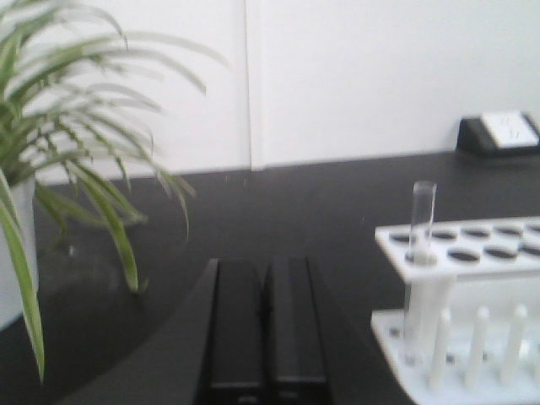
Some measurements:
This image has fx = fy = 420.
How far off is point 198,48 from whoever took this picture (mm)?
740 mm.
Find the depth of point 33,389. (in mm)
332 mm.
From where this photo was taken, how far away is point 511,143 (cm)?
83.1 cm.
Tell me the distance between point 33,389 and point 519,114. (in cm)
96.6 cm.
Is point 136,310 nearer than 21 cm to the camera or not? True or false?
False.
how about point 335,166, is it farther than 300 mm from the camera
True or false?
True.
